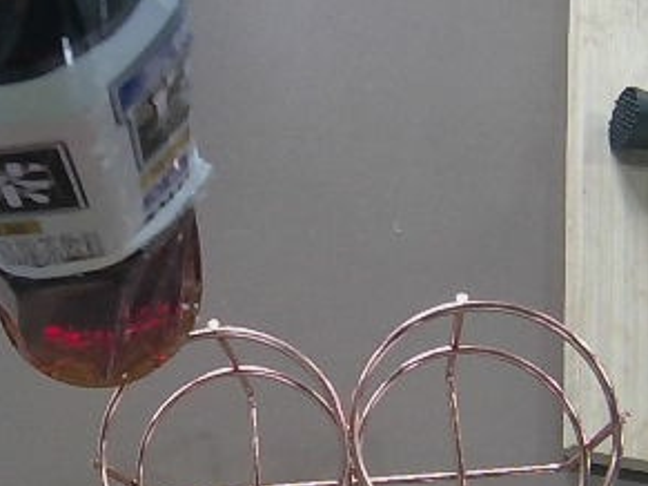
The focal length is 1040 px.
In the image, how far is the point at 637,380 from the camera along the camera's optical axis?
1.701 ft

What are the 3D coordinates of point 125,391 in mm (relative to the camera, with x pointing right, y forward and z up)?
(-94, 482, -70)

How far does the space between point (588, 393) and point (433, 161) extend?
0.148m

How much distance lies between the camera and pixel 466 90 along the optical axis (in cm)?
60.0

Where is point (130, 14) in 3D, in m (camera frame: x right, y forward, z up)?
(-0.036, 0.193, 0.042)

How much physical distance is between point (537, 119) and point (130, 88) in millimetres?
429

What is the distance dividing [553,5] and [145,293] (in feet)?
1.427

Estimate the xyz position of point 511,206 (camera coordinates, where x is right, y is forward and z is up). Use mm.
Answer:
(98, 571, 18)

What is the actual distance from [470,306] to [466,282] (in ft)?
0.076

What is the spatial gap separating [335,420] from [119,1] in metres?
0.327

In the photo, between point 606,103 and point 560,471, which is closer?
point 560,471

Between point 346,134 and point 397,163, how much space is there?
0.032 m

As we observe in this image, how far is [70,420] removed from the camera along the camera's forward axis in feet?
1.551

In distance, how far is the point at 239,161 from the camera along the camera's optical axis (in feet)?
1.817

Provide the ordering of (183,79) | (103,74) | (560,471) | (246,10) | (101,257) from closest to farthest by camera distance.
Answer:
1. (103,74)
2. (183,79)
3. (101,257)
4. (560,471)
5. (246,10)

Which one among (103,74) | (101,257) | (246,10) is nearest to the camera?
(103,74)

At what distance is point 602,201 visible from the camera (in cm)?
56.6

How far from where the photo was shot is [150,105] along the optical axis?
0.681 ft

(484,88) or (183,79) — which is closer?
(183,79)

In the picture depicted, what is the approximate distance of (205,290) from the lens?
51.6 cm

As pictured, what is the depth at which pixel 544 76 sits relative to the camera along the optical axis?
24.14 inches

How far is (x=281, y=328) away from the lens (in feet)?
1.687

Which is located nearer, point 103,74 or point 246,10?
point 103,74
